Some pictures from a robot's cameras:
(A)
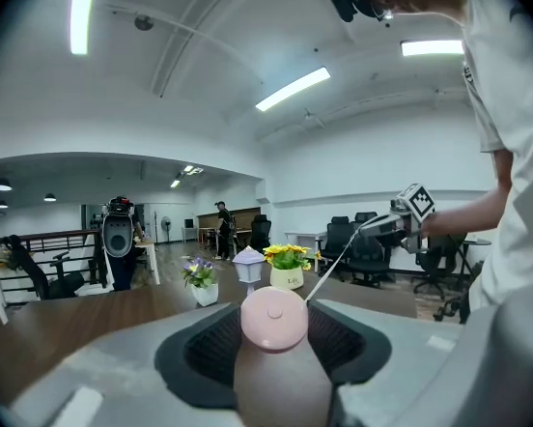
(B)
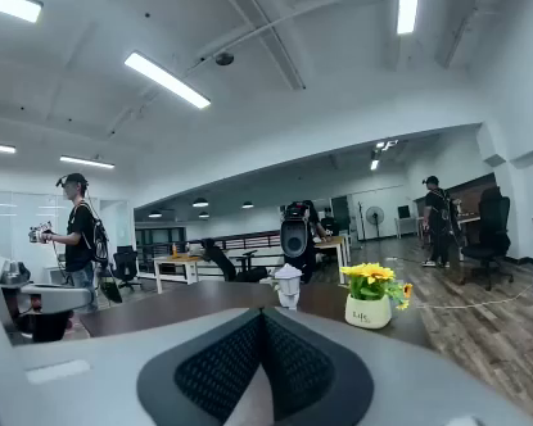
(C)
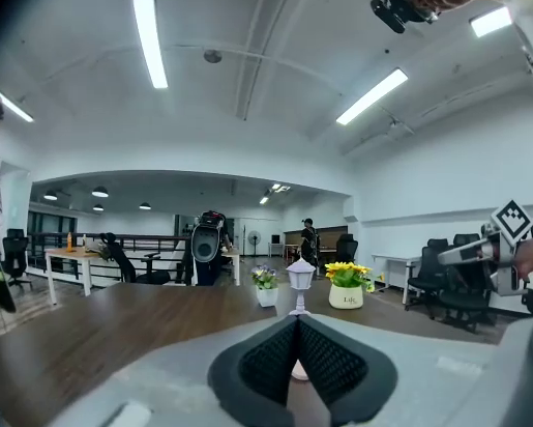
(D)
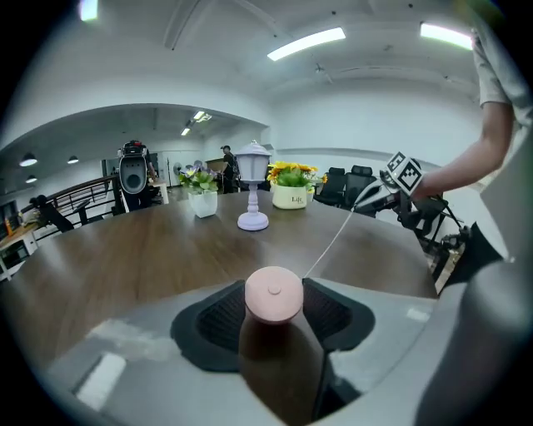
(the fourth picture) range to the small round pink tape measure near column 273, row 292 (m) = 0.1
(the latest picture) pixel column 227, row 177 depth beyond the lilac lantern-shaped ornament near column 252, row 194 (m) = 3.0
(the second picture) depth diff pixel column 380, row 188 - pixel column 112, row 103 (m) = 1.9
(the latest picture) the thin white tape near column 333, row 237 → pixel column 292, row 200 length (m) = 0.2
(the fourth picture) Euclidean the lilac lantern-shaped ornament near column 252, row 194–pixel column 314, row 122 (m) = 3.0
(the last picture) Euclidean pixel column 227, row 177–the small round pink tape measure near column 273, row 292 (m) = 3.5
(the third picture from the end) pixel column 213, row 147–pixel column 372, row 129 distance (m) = 2.9
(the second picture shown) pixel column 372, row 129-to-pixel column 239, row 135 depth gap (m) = 1.0
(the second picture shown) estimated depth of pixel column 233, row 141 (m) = 3.6
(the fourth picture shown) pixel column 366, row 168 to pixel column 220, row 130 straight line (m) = 5.2
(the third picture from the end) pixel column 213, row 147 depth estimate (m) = 3.8
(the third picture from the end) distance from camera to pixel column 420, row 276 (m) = 2.5
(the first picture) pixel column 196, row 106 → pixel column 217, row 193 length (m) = 3.1
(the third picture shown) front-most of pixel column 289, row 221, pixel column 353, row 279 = pixel column 353, row 279
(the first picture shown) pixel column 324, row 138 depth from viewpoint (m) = 2.7
